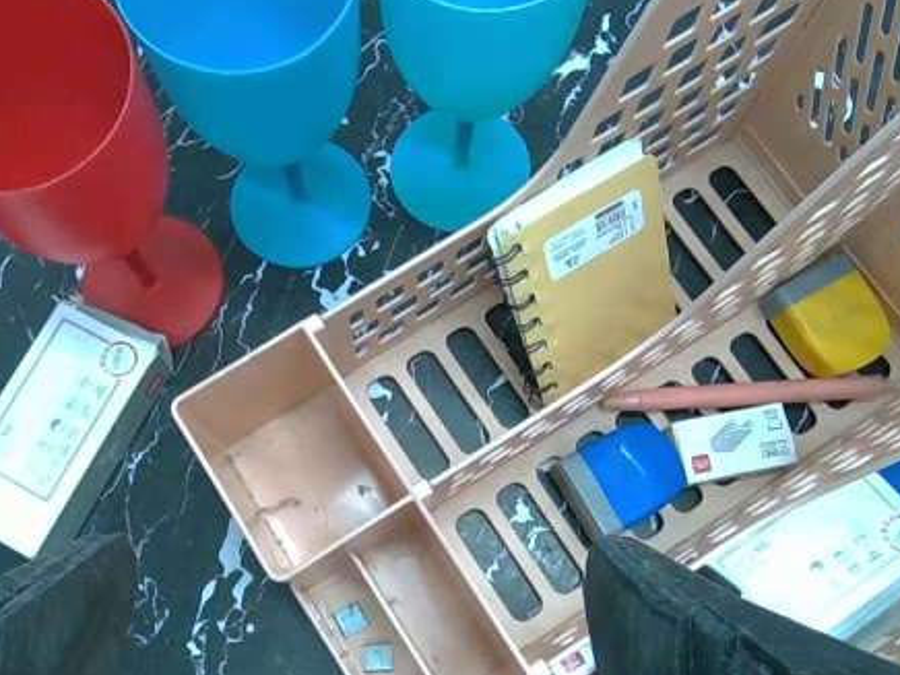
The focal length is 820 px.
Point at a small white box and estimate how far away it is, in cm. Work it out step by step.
Position in the image: (29, 477)
Edge pixels: (3, 392), (117, 463)
Span in pixels = sqrt((117 - 3)^2 + (463 - 392)^2) = 134 px
Actual span: about 6.0 cm
Depth = focal length * actual span / span in pixels = 820 * 6.0 / 134 = 36.7 cm
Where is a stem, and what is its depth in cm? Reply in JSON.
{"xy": [296, 188], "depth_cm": 41.4}
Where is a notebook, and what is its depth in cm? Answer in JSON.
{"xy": [581, 250], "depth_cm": 34.8}
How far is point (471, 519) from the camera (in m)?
0.395
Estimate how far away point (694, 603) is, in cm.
10.6
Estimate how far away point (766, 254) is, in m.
0.280
